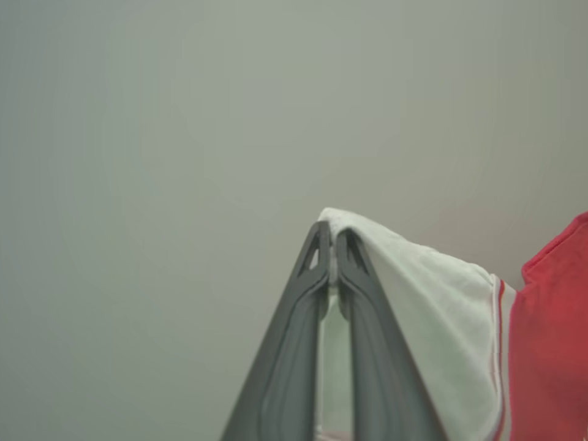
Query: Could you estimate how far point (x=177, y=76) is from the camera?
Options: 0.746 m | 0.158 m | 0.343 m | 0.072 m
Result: 0.343 m
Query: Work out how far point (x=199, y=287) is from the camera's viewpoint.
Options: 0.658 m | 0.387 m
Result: 0.387 m
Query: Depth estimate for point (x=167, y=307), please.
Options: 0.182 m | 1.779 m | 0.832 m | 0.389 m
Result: 0.389 m
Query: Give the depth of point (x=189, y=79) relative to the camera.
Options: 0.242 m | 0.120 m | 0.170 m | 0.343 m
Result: 0.343 m
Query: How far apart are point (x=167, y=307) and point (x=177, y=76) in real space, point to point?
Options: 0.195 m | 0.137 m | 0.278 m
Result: 0.278 m
